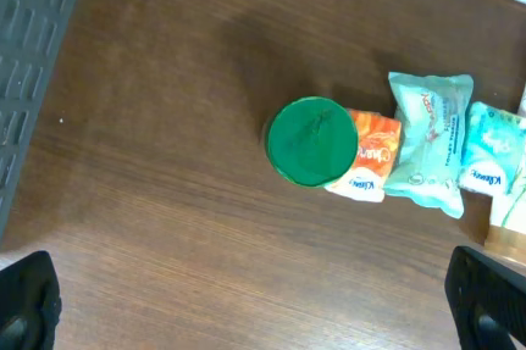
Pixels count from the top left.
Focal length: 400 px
Input: How much lateral travel brings the tool tip in line with the orange packet at 358,185?
Output: right by 3.5 in
Input: How far apart sideways are the gripper tips and the teal packet at 433,98, and in what direction?
Output: right by 6.0 in
Input: How far does the arm still need to advance before the fingertips are even with the orange packet at 358,185?
Output: 8.5 in
Input: How much more forward travel do the fingers need to be level with the teal packet at 433,98?
Output: 9.6 in
